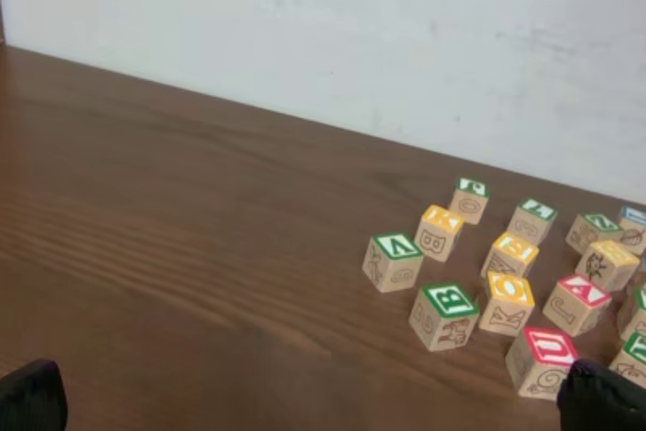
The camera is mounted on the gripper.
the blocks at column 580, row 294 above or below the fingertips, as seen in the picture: above
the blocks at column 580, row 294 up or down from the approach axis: down
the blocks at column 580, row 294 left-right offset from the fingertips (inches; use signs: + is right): 7.5
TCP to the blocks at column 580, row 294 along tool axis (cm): 23.3
